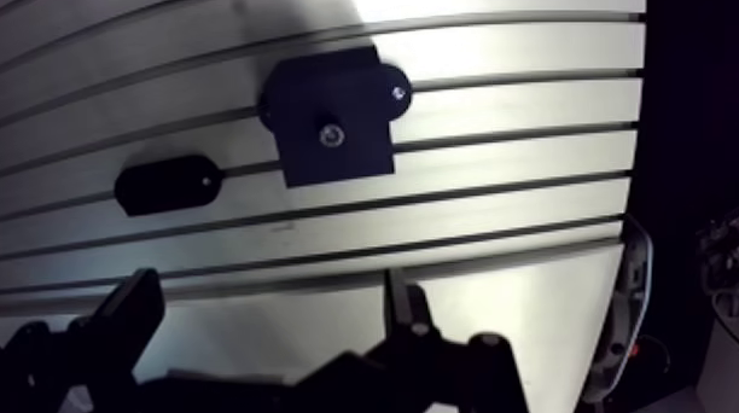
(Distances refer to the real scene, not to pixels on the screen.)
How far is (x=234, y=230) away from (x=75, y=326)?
29.7cm

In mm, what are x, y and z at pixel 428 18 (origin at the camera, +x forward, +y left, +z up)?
(327, -45, 142)

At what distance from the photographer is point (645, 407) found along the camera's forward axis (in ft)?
7.557

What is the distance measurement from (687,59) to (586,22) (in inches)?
53.38

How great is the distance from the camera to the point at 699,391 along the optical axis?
2.109 m

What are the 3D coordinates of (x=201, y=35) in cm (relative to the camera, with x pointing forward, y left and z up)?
(31.8, 12.6, 13.1)

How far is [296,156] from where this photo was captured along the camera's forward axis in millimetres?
301

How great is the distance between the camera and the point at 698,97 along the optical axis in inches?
52.14

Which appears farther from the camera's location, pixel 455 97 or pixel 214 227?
pixel 214 227

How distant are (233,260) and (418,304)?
1.045ft

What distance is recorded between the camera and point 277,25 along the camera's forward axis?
1.049 feet

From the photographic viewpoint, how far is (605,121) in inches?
14.54

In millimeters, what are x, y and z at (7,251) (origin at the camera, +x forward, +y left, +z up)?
(410, 415, -47)

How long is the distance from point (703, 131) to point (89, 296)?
6.151ft

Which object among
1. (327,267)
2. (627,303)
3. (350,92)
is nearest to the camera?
(350,92)

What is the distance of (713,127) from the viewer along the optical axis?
138.4 centimetres

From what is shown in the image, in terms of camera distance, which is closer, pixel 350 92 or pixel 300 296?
pixel 350 92

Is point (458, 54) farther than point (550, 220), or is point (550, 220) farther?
point (550, 220)

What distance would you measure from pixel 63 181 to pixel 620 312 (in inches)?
24.16

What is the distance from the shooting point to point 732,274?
148.7 centimetres

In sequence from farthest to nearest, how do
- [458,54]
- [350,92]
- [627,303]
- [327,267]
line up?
[627,303], [327,267], [458,54], [350,92]

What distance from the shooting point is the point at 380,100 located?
284 mm

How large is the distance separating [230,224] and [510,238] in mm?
264
